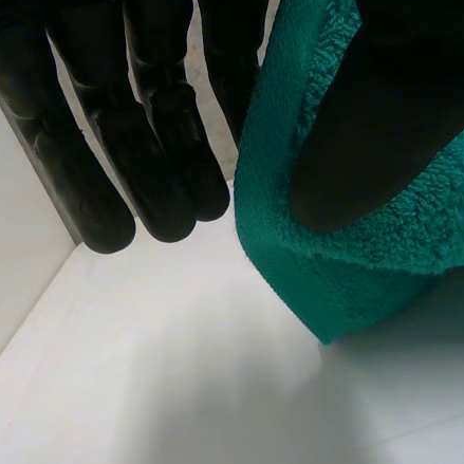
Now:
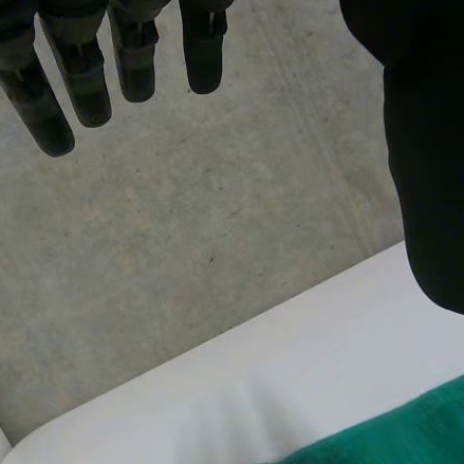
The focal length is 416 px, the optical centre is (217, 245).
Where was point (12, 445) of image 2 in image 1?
[74, 245]
